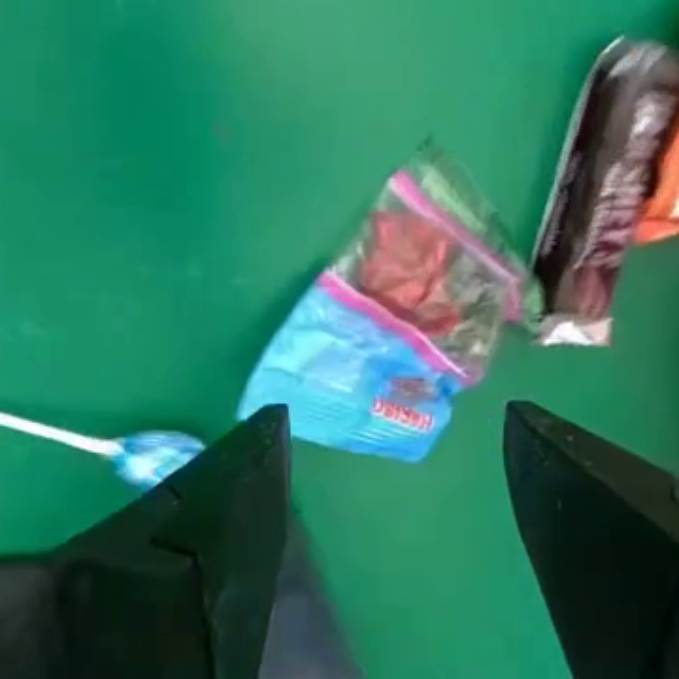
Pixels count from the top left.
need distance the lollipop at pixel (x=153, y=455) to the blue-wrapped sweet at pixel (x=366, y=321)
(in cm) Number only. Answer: 7.3
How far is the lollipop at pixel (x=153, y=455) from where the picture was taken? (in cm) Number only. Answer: 17.8
